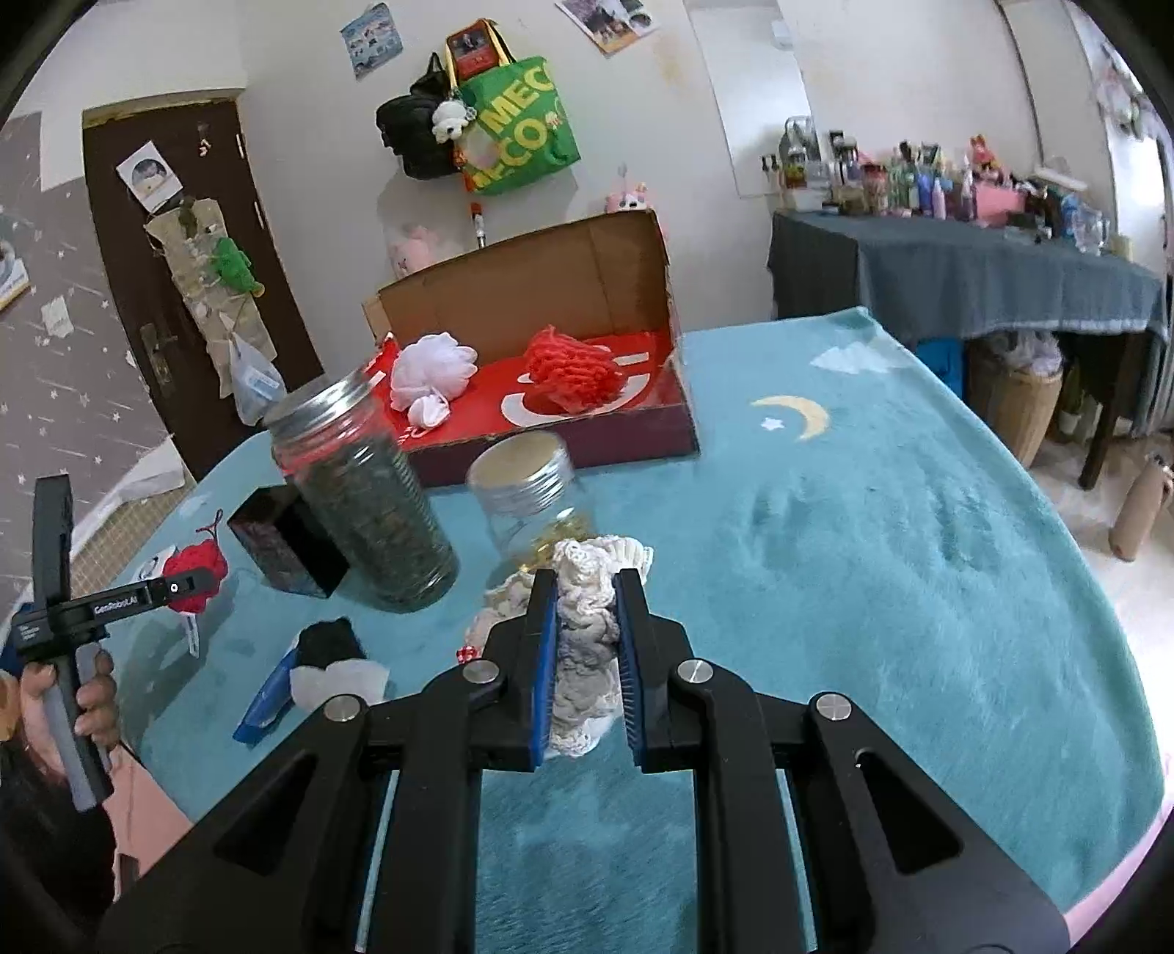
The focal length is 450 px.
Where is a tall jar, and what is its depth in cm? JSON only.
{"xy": [336, 448], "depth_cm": 18.0}
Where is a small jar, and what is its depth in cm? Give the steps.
Position in the image: (536, 505)
Opposite edges: (488, 520), (576, 479)
Span in pixels = √((576 − 488)² + (520 − 479)²) = 97 px
True span ≈ 3.8 cm
Depth = focal length × true span ÷ span in pixels = 450 × 3.8 ÷ 97 = 17.6 cm
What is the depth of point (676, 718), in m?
0.065
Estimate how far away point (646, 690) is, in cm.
7.0
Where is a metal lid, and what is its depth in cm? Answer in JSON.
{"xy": [320, 402], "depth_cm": 16.8}
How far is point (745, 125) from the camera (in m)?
0.999
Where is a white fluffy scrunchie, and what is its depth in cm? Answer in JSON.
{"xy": [588, 700], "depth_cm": 10.5}
